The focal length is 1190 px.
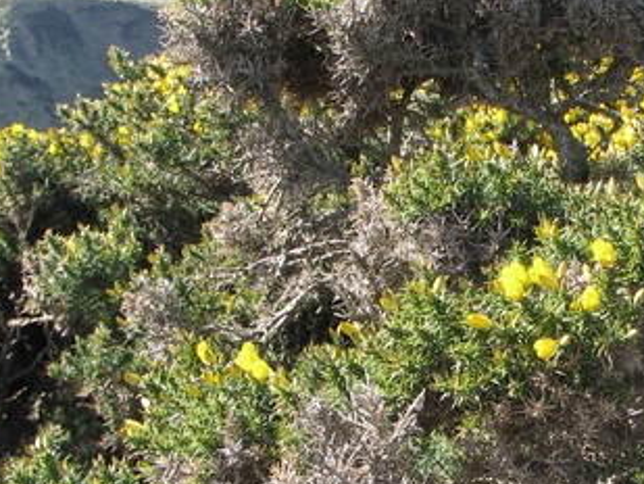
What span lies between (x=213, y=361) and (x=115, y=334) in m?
1.61

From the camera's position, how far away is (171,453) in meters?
2.51

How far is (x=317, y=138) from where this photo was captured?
418cm

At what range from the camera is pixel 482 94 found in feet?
13.1

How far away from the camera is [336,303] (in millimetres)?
3301

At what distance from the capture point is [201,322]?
3.64 metres

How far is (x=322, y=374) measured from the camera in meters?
2.53

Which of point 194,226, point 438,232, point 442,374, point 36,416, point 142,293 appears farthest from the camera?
point 194,226

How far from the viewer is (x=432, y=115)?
4.22 metres

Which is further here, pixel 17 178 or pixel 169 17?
pixel 17 178

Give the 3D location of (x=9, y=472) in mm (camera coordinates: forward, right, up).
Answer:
(3241, -813, -609)

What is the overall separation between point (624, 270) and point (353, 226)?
3.85 feet

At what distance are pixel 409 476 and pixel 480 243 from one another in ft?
2.47

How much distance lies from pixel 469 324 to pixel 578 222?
0.45m

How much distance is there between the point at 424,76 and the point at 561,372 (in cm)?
195

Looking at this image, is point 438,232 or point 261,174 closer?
point 438,232

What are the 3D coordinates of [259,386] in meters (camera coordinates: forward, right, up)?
(2.56, -0.13, -0.31)

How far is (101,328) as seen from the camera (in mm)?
4259

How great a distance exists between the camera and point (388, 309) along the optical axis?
2588 mm

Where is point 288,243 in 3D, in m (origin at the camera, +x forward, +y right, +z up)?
(3.94, -0.10, -0.01)

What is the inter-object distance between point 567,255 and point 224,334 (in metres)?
1.39

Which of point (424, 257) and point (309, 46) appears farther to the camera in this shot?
point (309, 46)

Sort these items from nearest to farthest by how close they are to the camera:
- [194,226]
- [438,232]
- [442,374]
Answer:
[442,374] → [438,232] → [194,226]
